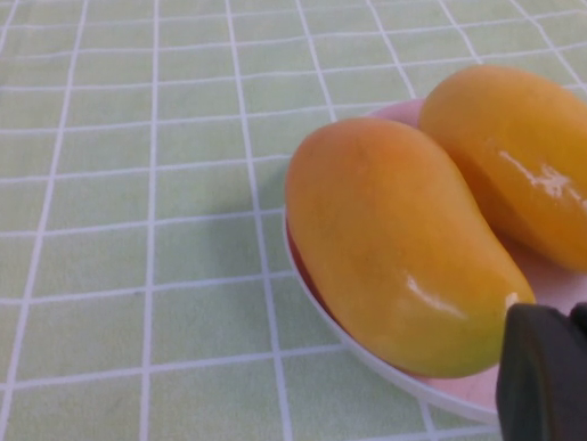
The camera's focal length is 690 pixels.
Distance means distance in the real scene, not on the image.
- Euclidean point [285, 25]–point [568, 253]: 26.3 centimeters
- range point [421, 125] to point [280, 274]: 8.7 centimeters
- point [10, 68] / point [365, 429] distance: 30.5 centimeters
- point [10, 68] vs point [280, 274] farther: point [10, 68]
- sensor-to-point [285, 25] distance: 44.5 centimeters
- point [568, 253] distance from viewpoint: 24.5 centimeters
- point [46, 96] range from camera: 38.8 centimeters
